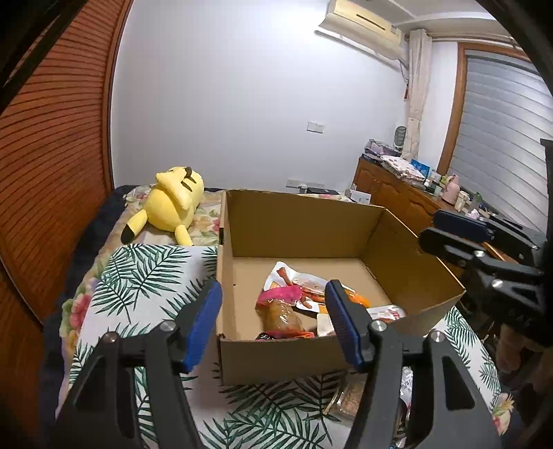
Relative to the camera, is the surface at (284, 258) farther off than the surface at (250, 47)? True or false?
False.
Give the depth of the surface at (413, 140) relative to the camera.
1.62 m.
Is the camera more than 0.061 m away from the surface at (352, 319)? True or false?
True.
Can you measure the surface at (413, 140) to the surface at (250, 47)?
1.74 m.
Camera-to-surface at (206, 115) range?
1.59 m.
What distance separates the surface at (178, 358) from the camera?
0.06 m.
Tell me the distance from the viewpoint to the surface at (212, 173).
1.90 m.
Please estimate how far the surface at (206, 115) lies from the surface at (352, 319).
1.93 m.
